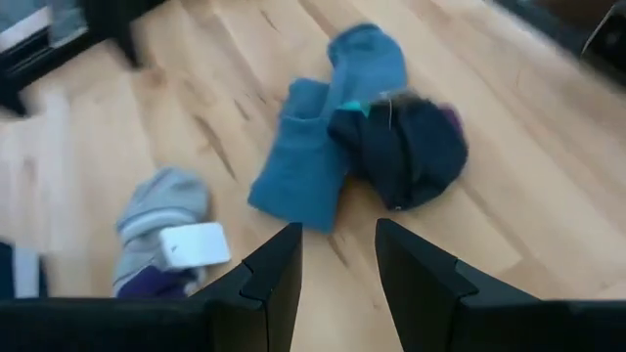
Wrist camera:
The distance of the surface at (355, 304) from the surface at (377, 128) is about 4.8 in.
Weighing the surface at (422, 52) against the surface at (400, 294) for camera distance, the nearer is the surface at (400, 294).
Checking the surface at (194, 307) against the surface at (377, 128), the farther from the camera turns out to be the surface at (377, 128).
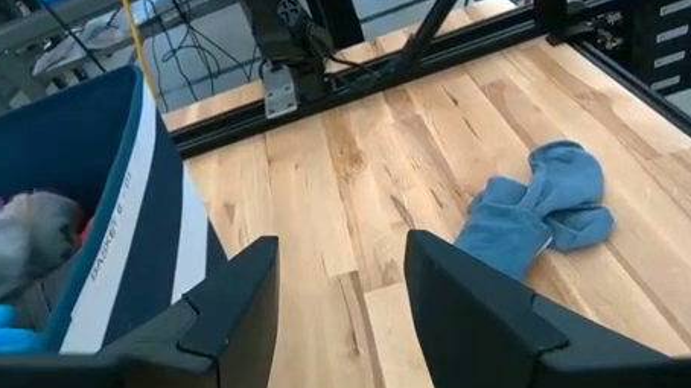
The distance of the surface at (463, 274) from the surface at (512, 142) is about 21.8 in.
Weighing the surface at (463, 274) against the surface at (635, 302) for camera distance, the nearer is the surface at (463, 274).
Checking the surface at (296, 133) against the surface at (111, 38), the farther from the camera turns out to be the surface at (111, 38).
